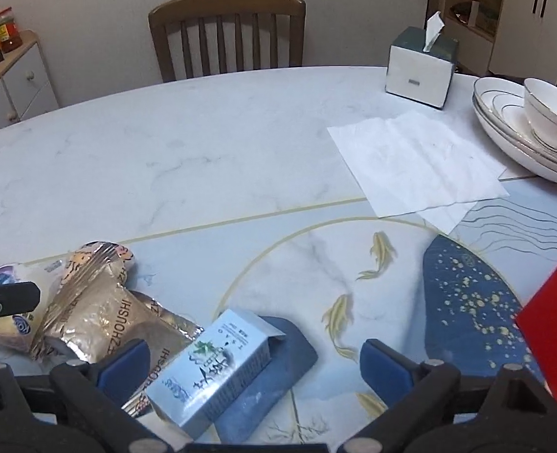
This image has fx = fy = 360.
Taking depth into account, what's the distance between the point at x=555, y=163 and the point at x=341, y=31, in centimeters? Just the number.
98.2
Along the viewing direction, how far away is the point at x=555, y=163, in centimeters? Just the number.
30.6
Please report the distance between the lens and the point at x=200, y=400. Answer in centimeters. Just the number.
16.7
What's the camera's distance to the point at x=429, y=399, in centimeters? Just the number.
7.0
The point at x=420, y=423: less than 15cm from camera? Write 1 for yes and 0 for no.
1
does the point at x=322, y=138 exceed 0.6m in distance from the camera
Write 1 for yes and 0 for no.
0
